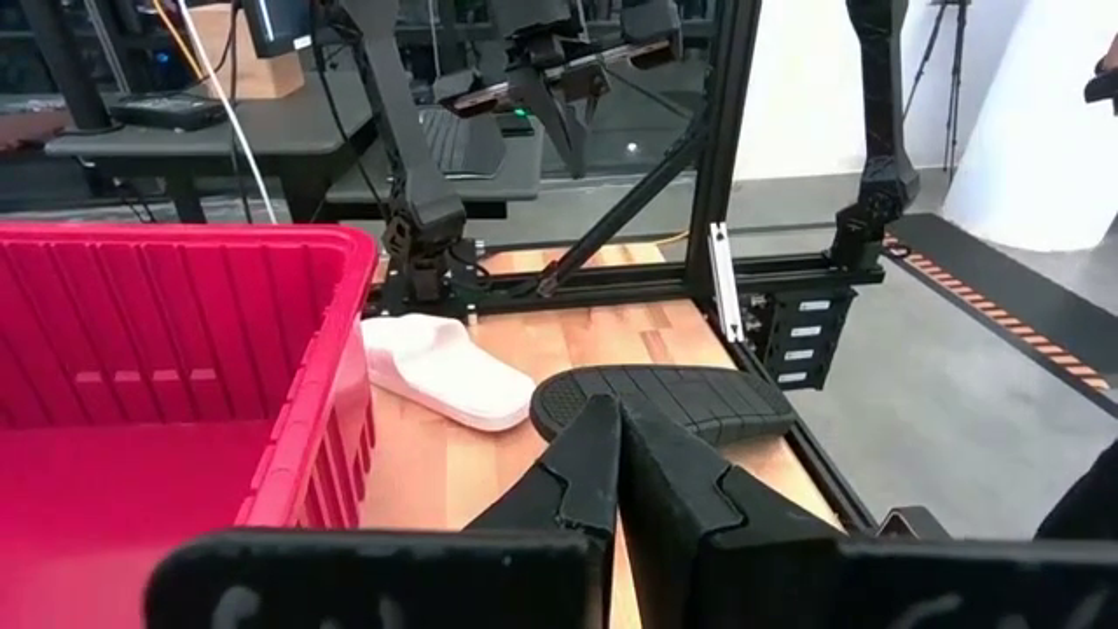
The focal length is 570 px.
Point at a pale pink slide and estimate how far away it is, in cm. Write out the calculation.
Location: (428, 364)
Opposite edges: (427, 406), (464, 325)
Size in pixels = √((464 − 427)² + (406 − 325)²) = 89 px
True size ≈ 10.1 cm
Distance from the camera = focal length × true size ÷ size in pixels = 570 × 10.1 ÷ 89 = 64.7 cm
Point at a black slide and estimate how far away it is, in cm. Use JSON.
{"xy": [724, 402], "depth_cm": 53.0}
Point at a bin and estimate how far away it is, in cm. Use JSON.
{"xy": [187, 395], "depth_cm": 53.1}
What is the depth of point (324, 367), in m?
0.335
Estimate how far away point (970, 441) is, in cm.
172.1
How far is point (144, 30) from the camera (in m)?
2.808
